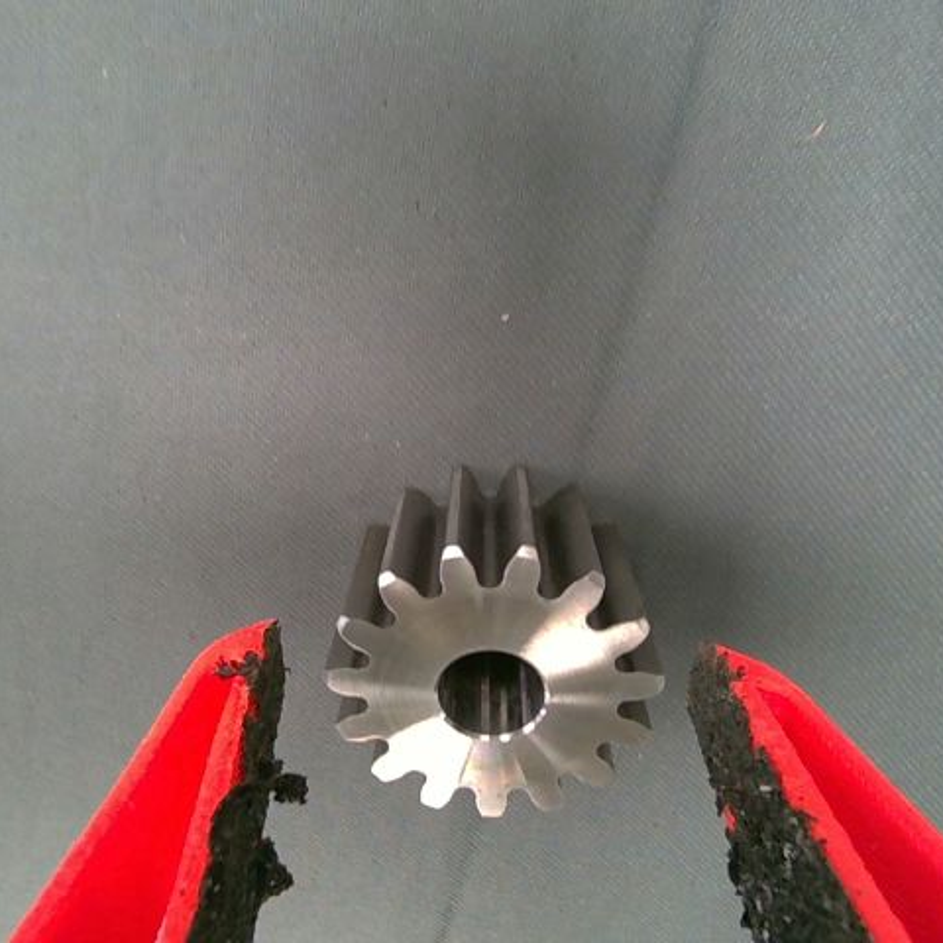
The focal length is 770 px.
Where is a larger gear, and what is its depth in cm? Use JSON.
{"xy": [490, 670], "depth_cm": 11.1}
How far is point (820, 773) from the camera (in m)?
0.073
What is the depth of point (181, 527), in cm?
14.3
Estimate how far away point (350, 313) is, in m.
0.124
